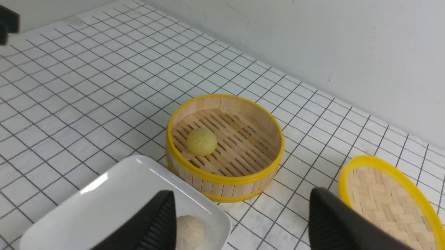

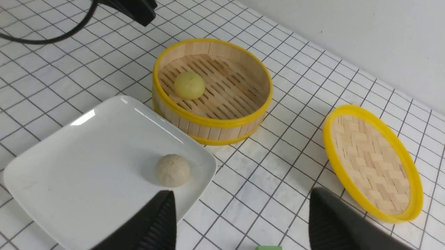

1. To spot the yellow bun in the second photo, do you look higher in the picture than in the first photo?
yes
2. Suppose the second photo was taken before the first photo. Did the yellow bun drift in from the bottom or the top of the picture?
the top
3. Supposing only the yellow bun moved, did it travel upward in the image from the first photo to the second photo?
yes
